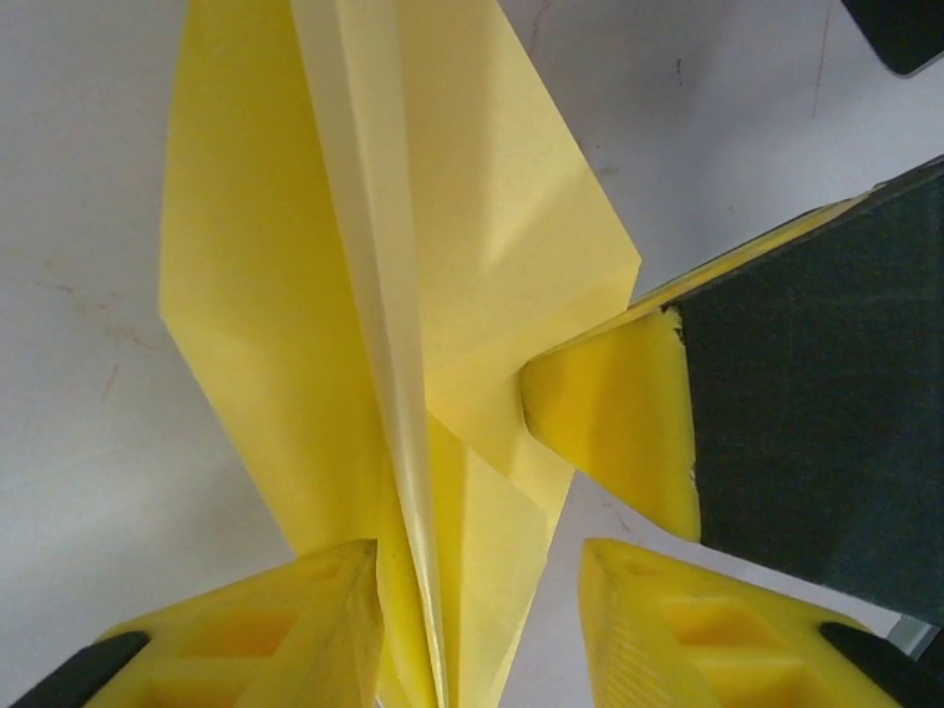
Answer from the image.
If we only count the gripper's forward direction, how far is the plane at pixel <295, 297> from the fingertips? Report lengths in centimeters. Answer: 2.8 centimeters
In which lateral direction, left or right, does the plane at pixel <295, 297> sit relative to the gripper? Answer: Left
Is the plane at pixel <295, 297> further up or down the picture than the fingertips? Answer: Up
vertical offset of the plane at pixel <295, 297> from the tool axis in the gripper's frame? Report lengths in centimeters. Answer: Up by 3.6 centimeters
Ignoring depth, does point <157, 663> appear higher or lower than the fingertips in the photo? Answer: Lower
